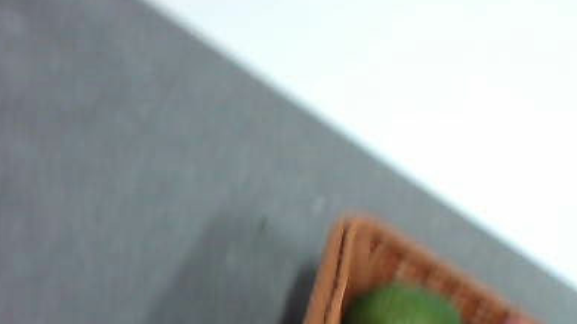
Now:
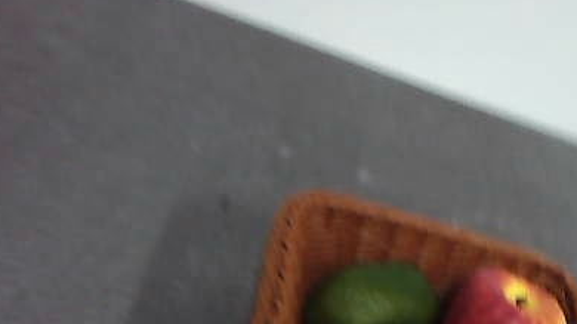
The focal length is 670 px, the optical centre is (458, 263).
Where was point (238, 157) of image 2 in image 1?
[277, 196]
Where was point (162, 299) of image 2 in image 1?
[195, 283]
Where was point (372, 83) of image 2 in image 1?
[395, 181]
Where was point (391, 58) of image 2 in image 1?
[415, 166]
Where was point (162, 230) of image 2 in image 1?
[202, 228]
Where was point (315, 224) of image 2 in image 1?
[362, 244]
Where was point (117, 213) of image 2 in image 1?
[164, 202]
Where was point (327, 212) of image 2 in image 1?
[374, 241]
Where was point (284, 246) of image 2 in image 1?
[341, 249]
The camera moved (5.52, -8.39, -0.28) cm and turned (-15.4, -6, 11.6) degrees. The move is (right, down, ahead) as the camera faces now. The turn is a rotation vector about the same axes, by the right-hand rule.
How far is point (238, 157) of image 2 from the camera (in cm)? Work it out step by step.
In image 1: (277, 196)
Lens distortion: small
Without the rotation = (277, 196) rotated by (15.4, 6, -11.6) degrees = (314, 43)
Parallax in y = 43 - 157 = -114 px
Pixels from centre = 43 - 263 = -220 px
Depth = (focal length × move down - pixels from centre × move ahead) / parallax = (670 × (-8.39) - (-220) × (-0.28)) / (-114) = (-5621.3 - 61.6) / (-114) = -5682.9 / (-114) = 49.8 cm
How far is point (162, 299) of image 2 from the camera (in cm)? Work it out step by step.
In image 1: (195, 283)
Lens distortion: small
Without the rotation = (195, 283) rotated by (15.4, 6, -11.6) degrees = (260, 149)
Parallax in y = 149 - 299 = -150 px
Pixels from centre = 149 - 263 = -114 px
Depth = (focal length × move down - pixels from centre × move ahead) / parallax = (670 × (-8.39) - (-114) × (-0.28)) / (-150) = (-5621.3 - 31.92) / (-150) = -5653.22 / (-150) = 37.7 cm
